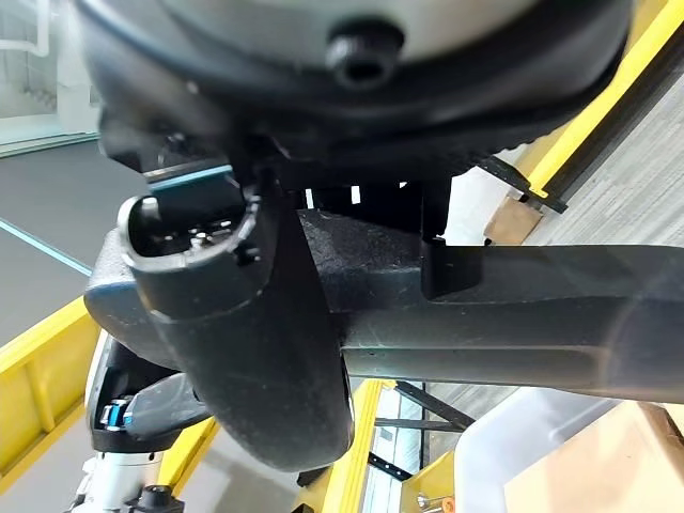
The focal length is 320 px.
What is the depth value of point 638,291? Round it. Roughly 8 centimetres
Is point 432,36 less than 3 centimetres away from where the picture was taken? No
Could you work out the distance between point 609,192 and point 566,197? Round it. Roughly 23 centimetres
Can you tell how far point 648,320 is from the camera? Round it. Roughly 8 centimetres
dist point 379,50 to point 367,233? Round it. Roughly 5 centimetres
Say whether point 379,50 is located less than 2.4 centimetres from the camera that shot this. No
Verify: point 566,197 has smaller depth from the camera than point 609,192. No
Where along the depth axis is point 367,233, counting from the camera? Round it. Roughly 9 centimetres
